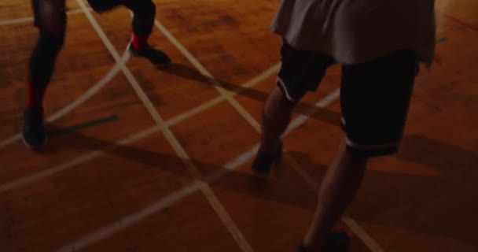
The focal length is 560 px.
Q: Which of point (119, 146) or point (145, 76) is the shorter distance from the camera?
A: point (119, 146)
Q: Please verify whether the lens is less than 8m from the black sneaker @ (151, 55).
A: yes
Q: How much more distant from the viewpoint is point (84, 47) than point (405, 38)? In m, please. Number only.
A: 1.62
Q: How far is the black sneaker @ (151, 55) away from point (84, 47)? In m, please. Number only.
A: 0.49
